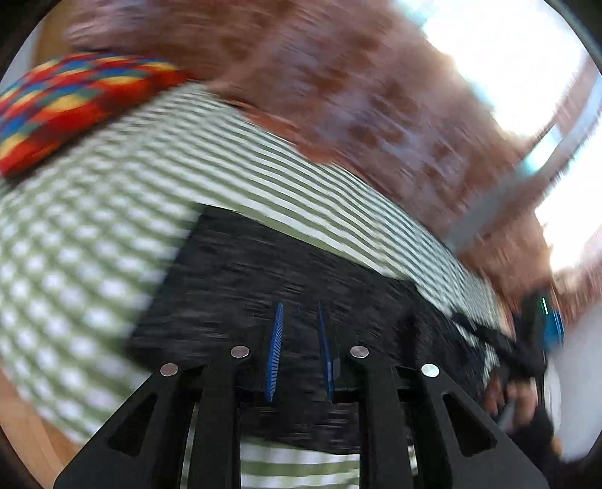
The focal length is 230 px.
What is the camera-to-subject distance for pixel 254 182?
320 mm

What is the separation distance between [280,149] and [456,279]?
1.949 ft

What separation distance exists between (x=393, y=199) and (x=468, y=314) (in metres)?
0.403

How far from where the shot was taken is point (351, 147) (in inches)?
19.87

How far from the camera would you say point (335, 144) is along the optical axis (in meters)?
0.513

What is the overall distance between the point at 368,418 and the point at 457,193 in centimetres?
61.3

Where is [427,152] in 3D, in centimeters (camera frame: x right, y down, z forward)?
(29.4, -23.1, 45.1)

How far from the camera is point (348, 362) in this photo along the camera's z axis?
7.7 cm

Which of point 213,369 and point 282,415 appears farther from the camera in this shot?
point 282,415

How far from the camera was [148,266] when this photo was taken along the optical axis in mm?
175

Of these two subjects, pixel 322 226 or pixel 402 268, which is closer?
pixel 322 226

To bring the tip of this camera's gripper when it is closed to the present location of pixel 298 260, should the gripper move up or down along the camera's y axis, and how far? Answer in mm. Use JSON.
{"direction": "up", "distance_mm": 26}

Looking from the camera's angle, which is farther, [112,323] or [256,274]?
[256,274]

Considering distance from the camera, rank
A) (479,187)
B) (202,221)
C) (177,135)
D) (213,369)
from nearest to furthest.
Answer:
1. (213,369)
2. (202,221)
3. (177,135)
4. (479,187)

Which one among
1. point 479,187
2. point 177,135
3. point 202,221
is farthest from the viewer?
point 479,187

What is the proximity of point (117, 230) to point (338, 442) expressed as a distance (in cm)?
27.1

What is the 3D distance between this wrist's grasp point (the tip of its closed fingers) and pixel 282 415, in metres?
0.085

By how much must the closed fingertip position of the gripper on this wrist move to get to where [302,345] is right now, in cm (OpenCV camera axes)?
(0.1, 4.2, 5.0)

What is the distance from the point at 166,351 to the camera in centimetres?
13.2

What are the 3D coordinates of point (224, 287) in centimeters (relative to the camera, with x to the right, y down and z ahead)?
(-6.4, 3.0, 18.4)

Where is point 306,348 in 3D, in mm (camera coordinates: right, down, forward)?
(4, 80, 181)

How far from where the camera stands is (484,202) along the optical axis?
467 millimetres

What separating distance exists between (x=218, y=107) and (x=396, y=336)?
20.03 inches

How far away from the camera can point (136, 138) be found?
240 mm

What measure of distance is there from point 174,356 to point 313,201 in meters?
0.300

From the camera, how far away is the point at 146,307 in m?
0.154

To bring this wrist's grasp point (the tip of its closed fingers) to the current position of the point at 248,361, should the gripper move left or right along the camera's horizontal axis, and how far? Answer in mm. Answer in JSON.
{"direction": "left", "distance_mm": 18}
